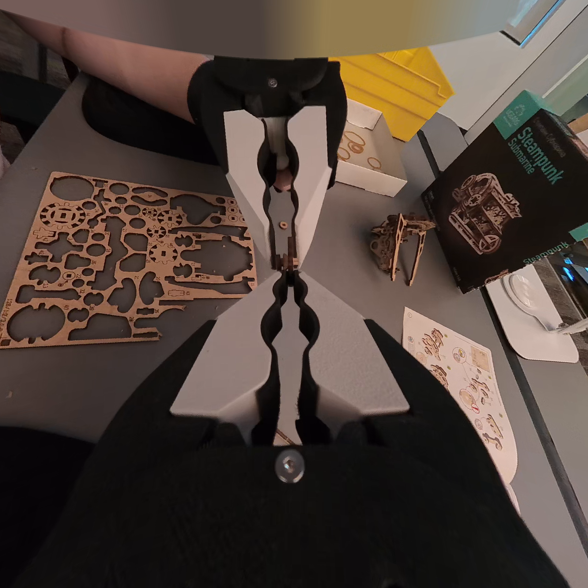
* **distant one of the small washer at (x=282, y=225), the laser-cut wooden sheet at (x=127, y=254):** small washer
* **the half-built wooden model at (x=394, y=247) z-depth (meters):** 0.292
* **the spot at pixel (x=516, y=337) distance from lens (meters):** 0.361
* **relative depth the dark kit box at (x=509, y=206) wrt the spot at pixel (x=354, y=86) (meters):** -0.115
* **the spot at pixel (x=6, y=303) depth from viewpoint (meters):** 0.173
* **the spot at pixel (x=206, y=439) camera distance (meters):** 0.059
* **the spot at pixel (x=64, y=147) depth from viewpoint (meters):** 0.244
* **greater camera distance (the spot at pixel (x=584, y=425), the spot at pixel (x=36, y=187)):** spot at pixel (x=584, y=425)
